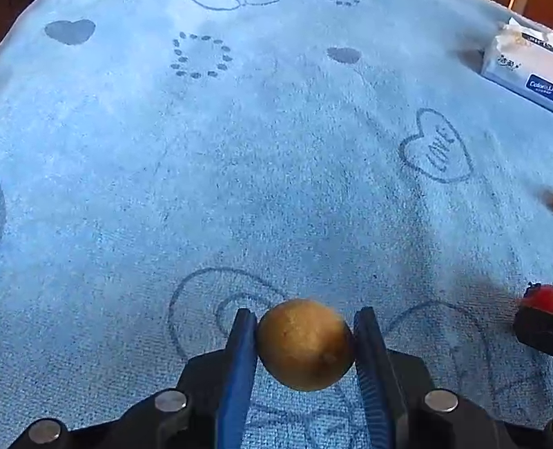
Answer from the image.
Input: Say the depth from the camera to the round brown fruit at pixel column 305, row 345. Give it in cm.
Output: 10.9 centimetres
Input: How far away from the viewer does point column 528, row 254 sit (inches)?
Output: 8.9 inches
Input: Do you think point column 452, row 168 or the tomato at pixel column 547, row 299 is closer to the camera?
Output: The tomato at pixel column 547, row 299
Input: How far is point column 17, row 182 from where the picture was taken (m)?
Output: 0.174 metres
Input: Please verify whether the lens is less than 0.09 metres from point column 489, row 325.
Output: No
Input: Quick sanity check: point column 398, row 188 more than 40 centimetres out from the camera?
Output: No
